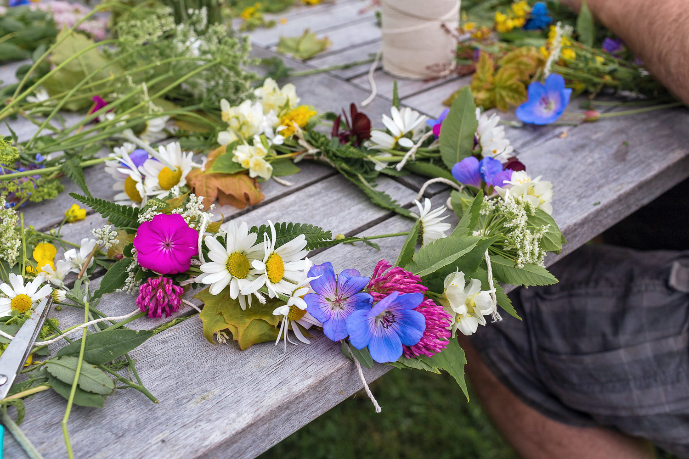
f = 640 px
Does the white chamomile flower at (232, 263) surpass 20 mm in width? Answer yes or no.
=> Yes
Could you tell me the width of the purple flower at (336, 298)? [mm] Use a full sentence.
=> The purple flower at (336, 298) is approximately 42 mm in width.
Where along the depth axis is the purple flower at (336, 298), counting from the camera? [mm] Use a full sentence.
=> Along the camera's viewing axis, the purple flower at (336, 298) is 353 mm out.
